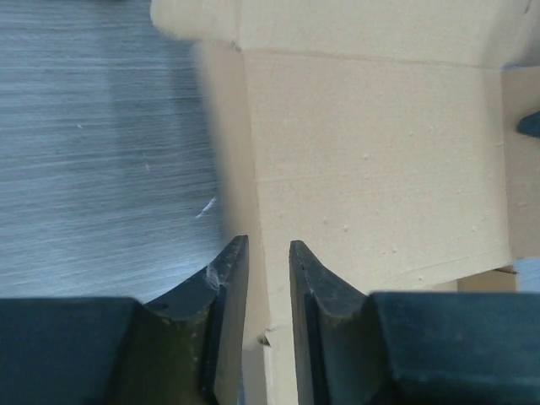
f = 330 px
How far from the surface at [99, 190] is the surface at [154, 266] (m)? Roughly is fine.
0.07

When you look at this photo, can you tell me which of the two, the surface at [137, 286] or the surface at [328, 386], is positioned farther away from the camera that took it?
surface at [137, 286]

From where this photo was taken, how far away is the surface at [154, 266] (m)? Roughly is fine.
0.27

I want to know how far the surface at [121, 53] is from the camera. Give it in m. Roughly is fine.
0.25

